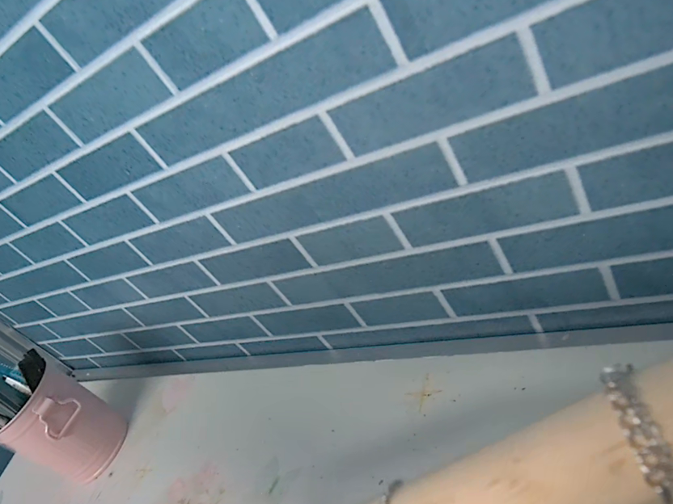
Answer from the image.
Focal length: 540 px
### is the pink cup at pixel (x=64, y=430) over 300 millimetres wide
no

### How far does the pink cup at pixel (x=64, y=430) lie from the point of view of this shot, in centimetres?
59 centimetres from the camera.

